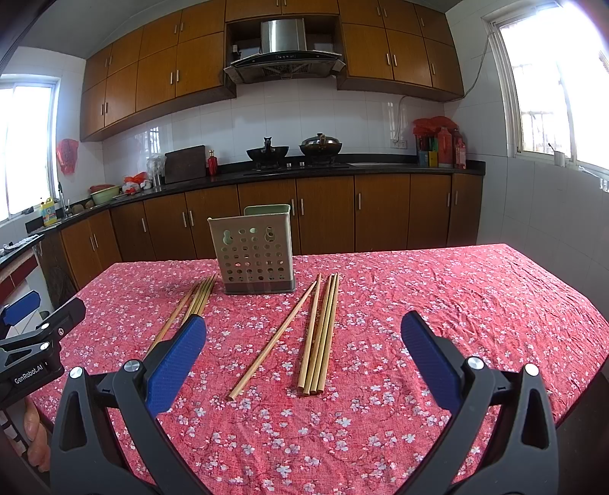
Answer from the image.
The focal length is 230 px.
the depth at the surface at (347, 435)? Tell me briefly. Approximately 0.16 m.
Of the surface at (172, 371) and the surface at (457, 87), which sits deeper in the scene? Answer in a sentence. The surface at (457, 87) is the farther one.
How far off is the surface at (347, 435) from the surface at (172, 371)? Tell me briefly. Close to 0.18 m.
